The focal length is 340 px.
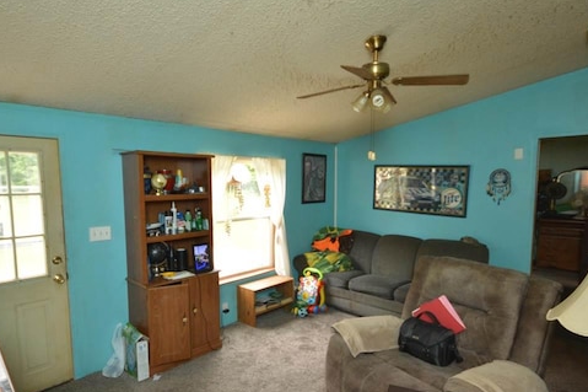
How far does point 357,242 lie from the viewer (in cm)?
491

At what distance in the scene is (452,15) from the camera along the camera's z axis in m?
2.17

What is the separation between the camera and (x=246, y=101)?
310 centimetres

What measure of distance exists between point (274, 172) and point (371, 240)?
1.67m

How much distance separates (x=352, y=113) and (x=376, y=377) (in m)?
2.84

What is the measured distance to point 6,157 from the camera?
2449mm

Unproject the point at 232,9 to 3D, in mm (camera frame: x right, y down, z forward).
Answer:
(-315, -940, 1785)

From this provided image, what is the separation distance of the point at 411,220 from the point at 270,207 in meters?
1.93

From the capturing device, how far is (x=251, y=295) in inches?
152

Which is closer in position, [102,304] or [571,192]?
[102,304]

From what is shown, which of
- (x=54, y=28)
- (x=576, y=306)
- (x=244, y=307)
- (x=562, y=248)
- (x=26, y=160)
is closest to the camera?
(x=576, y=306)

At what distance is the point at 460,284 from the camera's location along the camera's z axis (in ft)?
7.93

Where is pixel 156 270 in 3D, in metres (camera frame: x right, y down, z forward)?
(-1.30, 0.71, 3.13)

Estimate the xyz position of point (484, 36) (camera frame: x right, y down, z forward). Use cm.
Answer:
(131, -110, 250)

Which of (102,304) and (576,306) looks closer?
(576,306)

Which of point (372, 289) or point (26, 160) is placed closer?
point (26, 160)

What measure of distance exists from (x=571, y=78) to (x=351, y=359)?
3.53 metres

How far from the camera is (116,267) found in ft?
9.89

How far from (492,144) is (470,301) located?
95.9 inches

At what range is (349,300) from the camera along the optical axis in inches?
167

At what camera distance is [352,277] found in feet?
14.6

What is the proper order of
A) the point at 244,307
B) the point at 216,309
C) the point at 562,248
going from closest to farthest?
the point at 216,309
the point at 244,307
the point at 562,248

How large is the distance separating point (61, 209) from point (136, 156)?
719 mm
